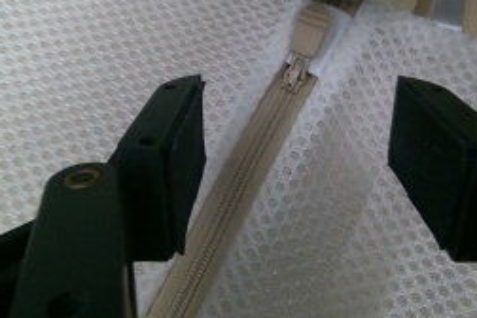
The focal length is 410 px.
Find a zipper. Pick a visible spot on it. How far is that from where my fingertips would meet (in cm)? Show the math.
Where the fingertips would meet: at (307, 115), depth ≈ 11.2 cm
Zipper: at (235, 188), depth ≈ 12.5 cm
Ahead = object depth − fingertip depth = 12.5 − 11.2 = 1.3 cm
Right of the fingertips ≈ -2.1 cm
Down from the fingertips ≈ 2.2 cm
Total distance = √(ahead² + right² + down²) = √(1.3² + (-2.1)² + 2.2²) = 3.3 cm
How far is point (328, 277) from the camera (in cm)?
11.9
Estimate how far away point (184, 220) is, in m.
0.080
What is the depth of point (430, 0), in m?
0.147
